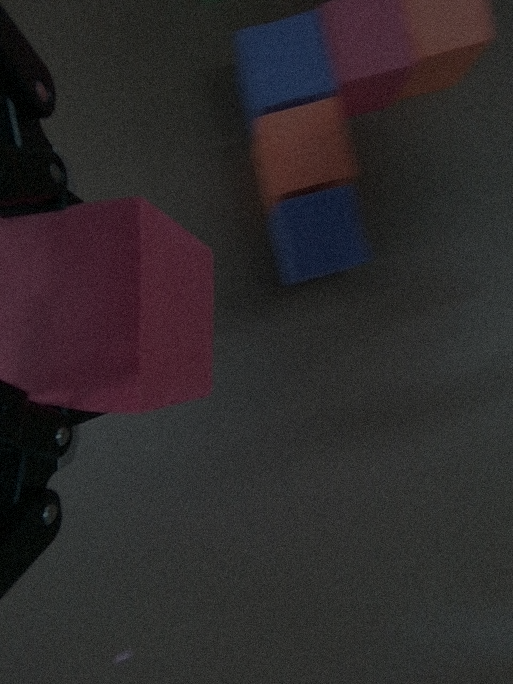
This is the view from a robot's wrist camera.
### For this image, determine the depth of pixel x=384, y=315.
37.0 cm.

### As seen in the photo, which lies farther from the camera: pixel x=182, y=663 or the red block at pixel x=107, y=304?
Pixel x=182, y=663.

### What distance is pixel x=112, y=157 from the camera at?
35.8 cm.

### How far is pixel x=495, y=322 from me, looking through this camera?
37.2 cm.

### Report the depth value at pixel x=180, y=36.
35.5 cm.

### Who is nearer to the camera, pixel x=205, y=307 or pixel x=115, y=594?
Pixel x=205, y=307.

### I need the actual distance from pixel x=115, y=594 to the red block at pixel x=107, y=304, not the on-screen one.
36.7 cm.

